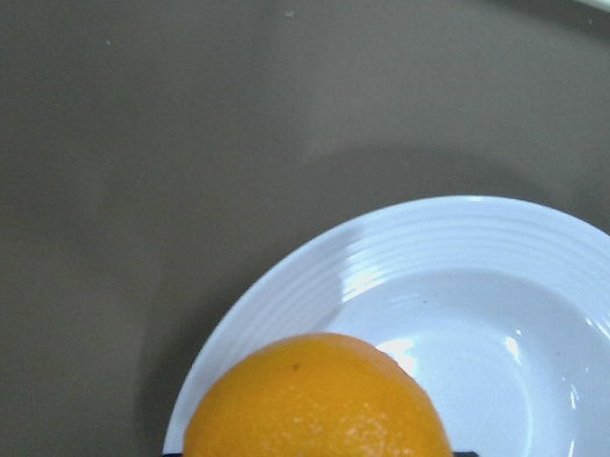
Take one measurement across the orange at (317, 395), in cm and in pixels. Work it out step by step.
True span ≈ 6.2 cm
Endpoints: (206, 395), (426, 395)
Span in the image = 426 − 206 = 220 px
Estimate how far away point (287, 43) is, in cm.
20.6
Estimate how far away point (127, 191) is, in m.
0.20
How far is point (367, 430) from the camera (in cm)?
13.2
